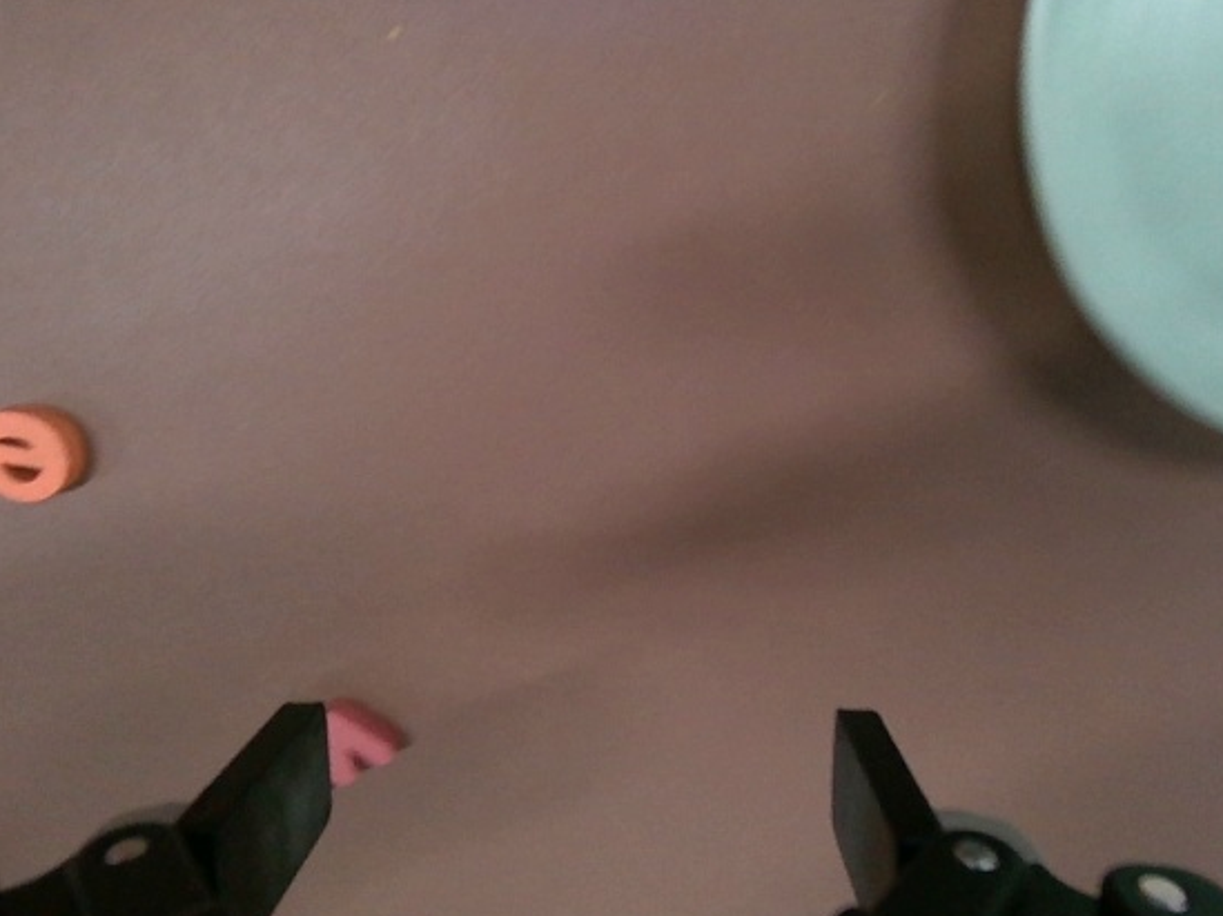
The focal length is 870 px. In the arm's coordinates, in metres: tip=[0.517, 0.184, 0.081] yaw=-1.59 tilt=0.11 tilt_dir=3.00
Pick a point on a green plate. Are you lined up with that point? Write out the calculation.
Green plate: at (1186, 88)
Where the gripper would land: (607, 556)
Offset right in the image ≈ 0.146 m
Offset up in the image ≈ 0.125 m
Image right, in the arm's axes = (cos(yaw), sin(yaw)) = (cos(-1.59), sin(-1.59)) = (-0.019, -1.000)
Image up, in the arm's axes = (-sin(yaw), cos(yaw)) = (1.000, -0.019)
Move = offset right * image right + offset up * image up = 0.146 * (-0.019, -1.000) + 0.125 * (1.000, -0.019) = (0.122, -0.148) m
Target = tip + move = (0.517, 0.184) + (0.122, -0.148) = (0.639, 0.036) m
Length of the move = sqrt(0.122^2 + (-0.148)^2) = 0.192 m
Lined up (within 0.02 m)? 0.192 >= 0.02, so no
